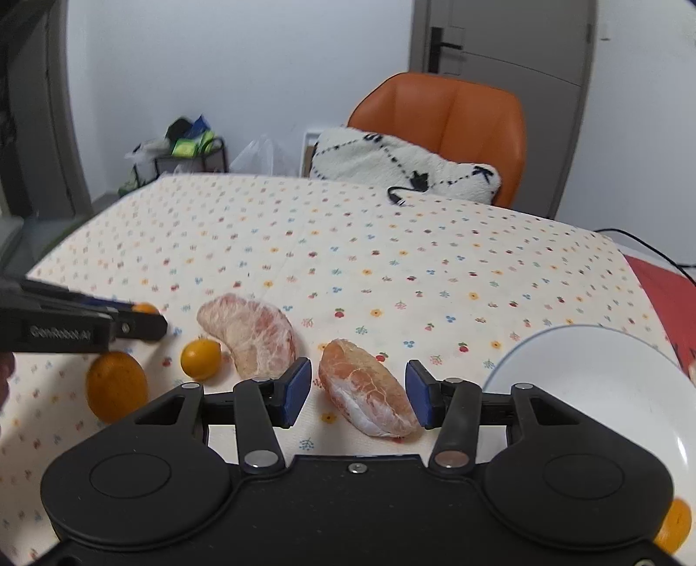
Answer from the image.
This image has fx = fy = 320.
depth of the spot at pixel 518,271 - 0.281 m
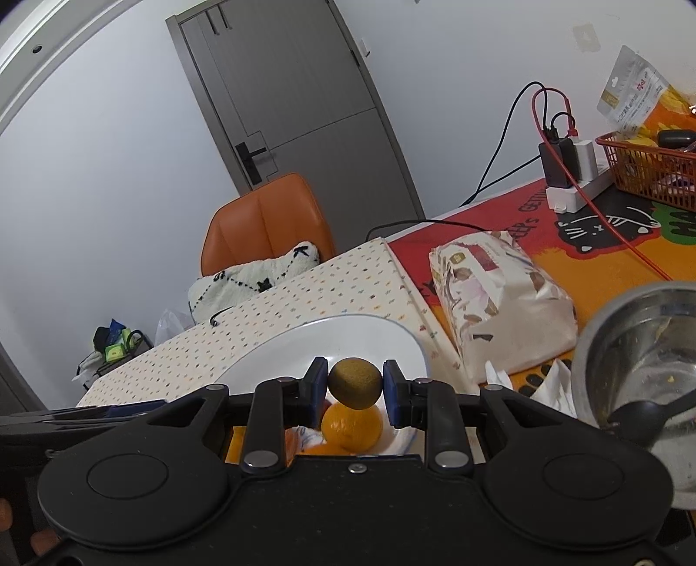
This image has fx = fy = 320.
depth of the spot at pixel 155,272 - 1.632 m
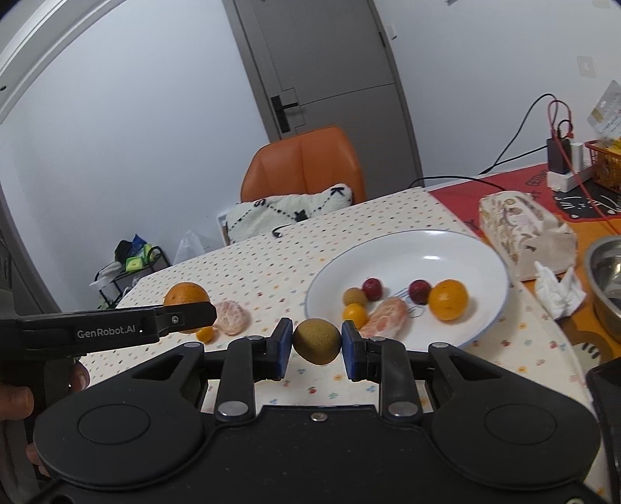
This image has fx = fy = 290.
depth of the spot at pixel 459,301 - 0.233 m
